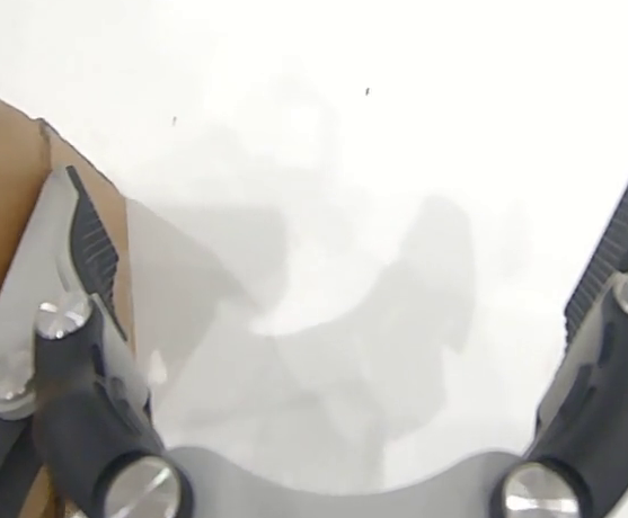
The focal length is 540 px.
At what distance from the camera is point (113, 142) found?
0.20 metres

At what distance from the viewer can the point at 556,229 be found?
0.713 feet

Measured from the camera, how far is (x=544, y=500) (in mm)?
61

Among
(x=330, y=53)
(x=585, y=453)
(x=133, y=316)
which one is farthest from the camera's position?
(x=330, y=53)

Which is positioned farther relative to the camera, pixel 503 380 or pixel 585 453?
pixel 503 380

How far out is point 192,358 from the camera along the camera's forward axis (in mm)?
193

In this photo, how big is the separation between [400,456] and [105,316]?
13.8 cm

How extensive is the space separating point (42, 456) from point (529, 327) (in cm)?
17.8

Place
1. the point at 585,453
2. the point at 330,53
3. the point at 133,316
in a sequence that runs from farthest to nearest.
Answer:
the point at 330,53, the point at 133,316, the point at 585,453

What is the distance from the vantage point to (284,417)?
7.70 inches

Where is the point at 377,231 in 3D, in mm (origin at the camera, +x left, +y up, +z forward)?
(-26, 12, 207)

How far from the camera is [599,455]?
0.07m

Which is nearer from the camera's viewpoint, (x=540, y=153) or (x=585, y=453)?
(x=585, y=453)

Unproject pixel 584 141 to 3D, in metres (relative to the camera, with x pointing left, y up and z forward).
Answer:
(-0.118, 0.051, 0.224)

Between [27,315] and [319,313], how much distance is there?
0.403ft

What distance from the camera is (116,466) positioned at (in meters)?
0.07

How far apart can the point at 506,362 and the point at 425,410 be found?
0.116ft

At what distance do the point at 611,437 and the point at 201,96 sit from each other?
0.18m

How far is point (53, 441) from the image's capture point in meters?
0.08

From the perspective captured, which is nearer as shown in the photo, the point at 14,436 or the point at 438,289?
the point at 14,436

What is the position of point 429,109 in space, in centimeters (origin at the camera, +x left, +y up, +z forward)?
(-5.0, 6.2, 21.6)

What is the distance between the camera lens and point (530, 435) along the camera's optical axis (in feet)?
0.68

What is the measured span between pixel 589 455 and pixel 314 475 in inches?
5.41
